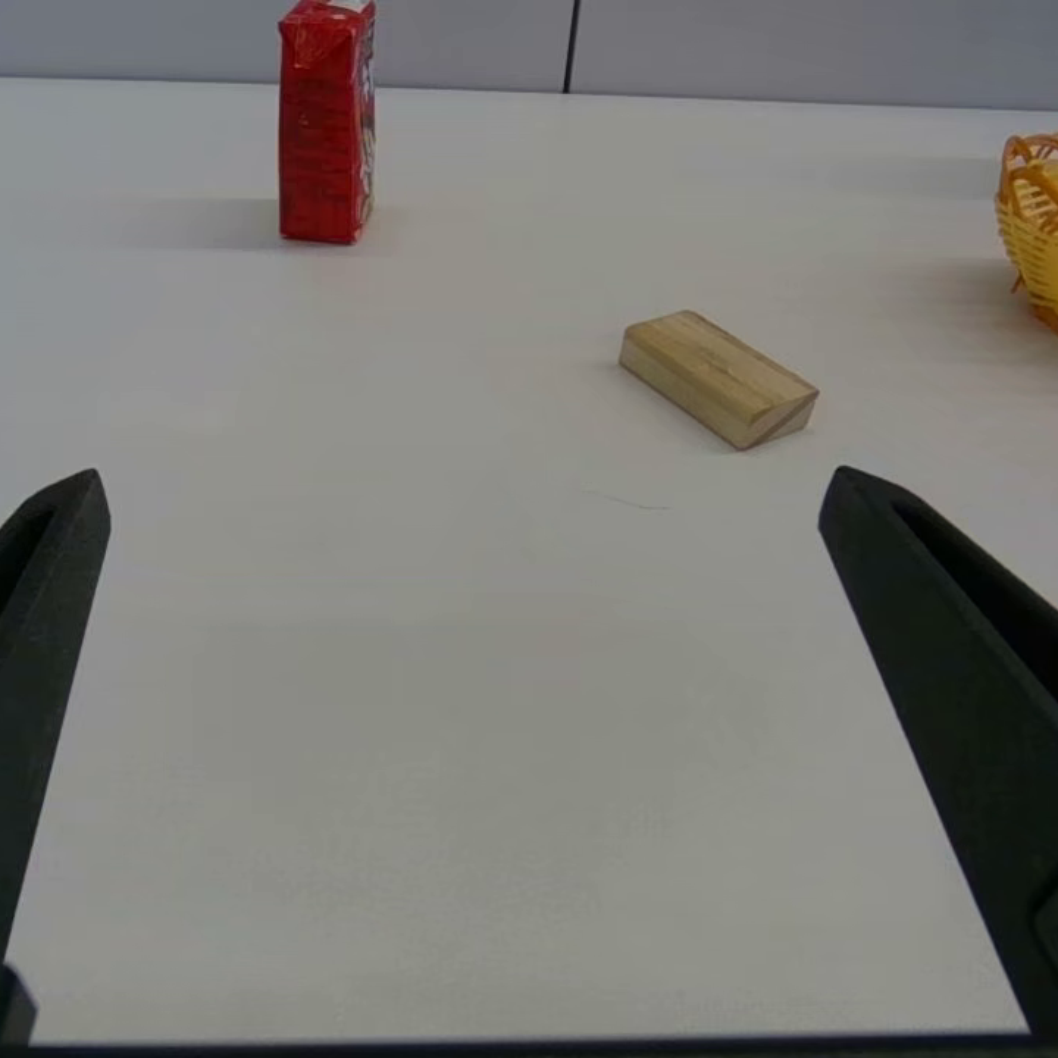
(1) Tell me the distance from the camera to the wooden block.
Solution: about 310 mm
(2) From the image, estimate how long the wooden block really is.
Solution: about 66 mm
